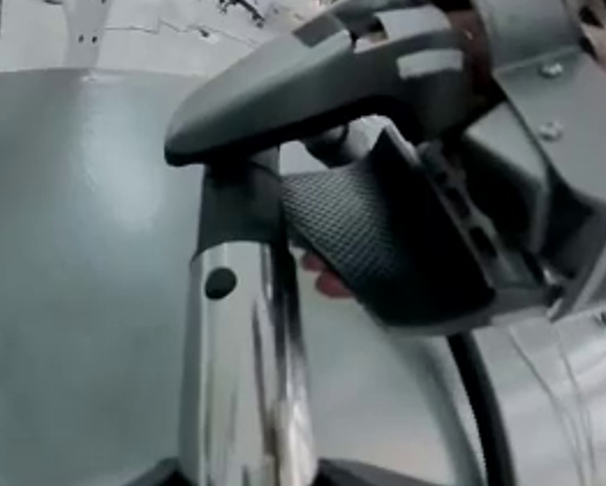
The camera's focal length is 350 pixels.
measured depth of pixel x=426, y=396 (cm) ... 34.9
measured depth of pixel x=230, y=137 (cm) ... 12.0
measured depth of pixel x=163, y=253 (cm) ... 27.7
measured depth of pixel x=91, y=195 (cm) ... 27.2
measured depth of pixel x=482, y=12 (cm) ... 9.2
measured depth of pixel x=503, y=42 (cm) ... 9.1
